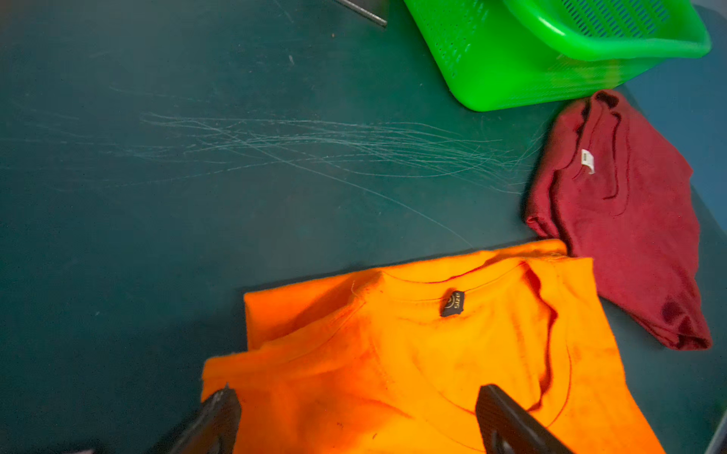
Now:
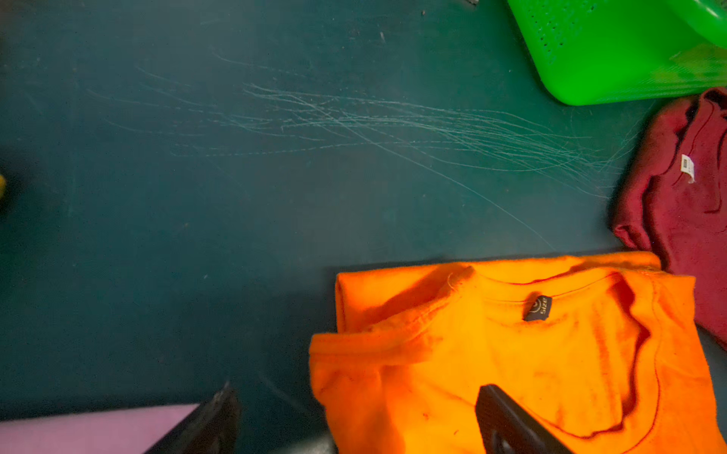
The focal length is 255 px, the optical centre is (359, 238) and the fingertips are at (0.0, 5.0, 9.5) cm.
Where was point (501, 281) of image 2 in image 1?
[418, 281]
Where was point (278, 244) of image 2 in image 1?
[182, 271]
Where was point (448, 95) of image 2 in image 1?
[361, 110]
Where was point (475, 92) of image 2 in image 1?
[388, 106]
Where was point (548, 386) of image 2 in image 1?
[468, 376]
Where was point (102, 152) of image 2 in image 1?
out of view
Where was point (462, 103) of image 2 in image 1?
[375, 117]
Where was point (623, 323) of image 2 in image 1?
[536, 307]
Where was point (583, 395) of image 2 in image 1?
[503, 380]
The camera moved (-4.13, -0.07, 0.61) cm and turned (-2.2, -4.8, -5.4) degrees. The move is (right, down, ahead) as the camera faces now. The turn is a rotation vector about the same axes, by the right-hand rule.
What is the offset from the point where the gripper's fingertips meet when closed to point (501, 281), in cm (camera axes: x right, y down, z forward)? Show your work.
Same point in image 1: (418, 281)
Lens distortion: small
Without the rotation = (418, 281) rotated by (2.2, 4.8, 5.4) degrees = (437, 278)
Disparity in x = 437 - 501 = -64 px
Pixels from centre = 437 - 359 = 78 px
Depth = (focal length * move right - pixels from centre * move ahead) / disparity = (255 * (-4.13) - 78 * 0.61) / (-64) = (-1053.15 - 47.58) / (-64) = -1100.73 / (-64) = 17.2 cm
Right of the camera ~ 9.6 cm
Down from the camera ~ 2.7 cm
Offset = (right, down, depth) - fingertips = (9.6, 2.7, 17.2) - (0.0, 5.0, 9.5) = (9.6, -2.3, 7.7) cm
Is that point where the fingertips would close? no
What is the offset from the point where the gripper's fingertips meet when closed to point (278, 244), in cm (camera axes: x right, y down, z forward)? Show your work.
Same point in image 1: (182, 271)
Lens distortion: small
Without the rotation = (182, 271) rotated by (2.2, 4.8, 5.4) degrees = (211, 245)
Disparity in x = 211 - 278 = -67 px
Pixels from centre = 211 - 359 = -148 px
Depth = (focal length * move right - pixels from centre * move ahead) / disparity = (255 * (-4.13) - (-148) * 0.61) / (-67) = (-1053.15 - (-90.28)) / (-67) = -962.87 / (-67) = 14.4 cm
Right of the camera = (x - centre x) * depth / focal length = (278 - 359) * 14.4 / 255 = -4.6 cm
Down from the camera = (y - centre y) * depth / focal length = (244 - 238) * 14.4 / 255 = 0.3 cm
Offset = (right, down, depth) - fingertips = (-4.6, 0.3, 14.4) - (0.0, 5.0, 9.5) = (-4.6, -4.7, 4.9) cm
Is that point where the fingertips would close? no
